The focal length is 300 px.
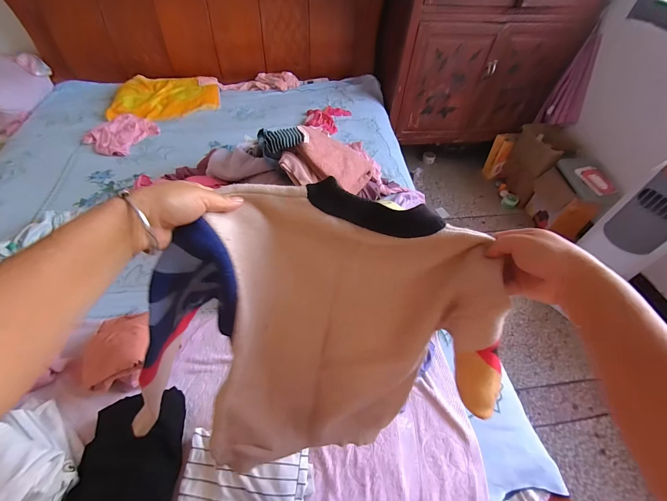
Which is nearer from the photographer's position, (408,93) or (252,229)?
(252,229)

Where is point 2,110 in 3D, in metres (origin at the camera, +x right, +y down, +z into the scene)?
(-2.055, -0.866, 1.882)

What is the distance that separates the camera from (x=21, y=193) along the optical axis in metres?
1.490

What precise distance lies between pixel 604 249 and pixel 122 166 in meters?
2.295

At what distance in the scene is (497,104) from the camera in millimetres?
2144

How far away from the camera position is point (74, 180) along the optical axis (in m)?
1.400

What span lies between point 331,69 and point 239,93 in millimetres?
663

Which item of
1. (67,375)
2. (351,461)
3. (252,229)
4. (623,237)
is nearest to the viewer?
(252,229)

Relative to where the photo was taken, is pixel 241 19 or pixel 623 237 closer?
pixel 623 237

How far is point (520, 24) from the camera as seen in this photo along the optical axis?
5.805ft

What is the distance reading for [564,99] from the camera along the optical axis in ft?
6.854

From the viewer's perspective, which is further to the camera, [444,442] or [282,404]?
[444,442]

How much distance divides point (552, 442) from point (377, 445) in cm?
101.1

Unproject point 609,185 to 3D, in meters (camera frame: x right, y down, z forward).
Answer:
(1.622, -0.383, 1.786)

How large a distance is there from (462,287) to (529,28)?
220.4cm

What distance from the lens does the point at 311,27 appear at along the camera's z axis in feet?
6.442

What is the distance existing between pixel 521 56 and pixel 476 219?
1051mm

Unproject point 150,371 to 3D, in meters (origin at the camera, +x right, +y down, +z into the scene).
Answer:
(-0.252, 0.166, 0.420)

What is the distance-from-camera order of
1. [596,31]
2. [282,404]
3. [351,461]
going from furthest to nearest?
[596,31], [351,461], [282,404]

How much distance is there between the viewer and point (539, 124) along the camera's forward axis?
2.174 metres

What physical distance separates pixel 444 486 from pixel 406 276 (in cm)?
58.9

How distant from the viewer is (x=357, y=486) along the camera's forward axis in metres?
0.689

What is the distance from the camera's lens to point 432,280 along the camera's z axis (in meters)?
0.416
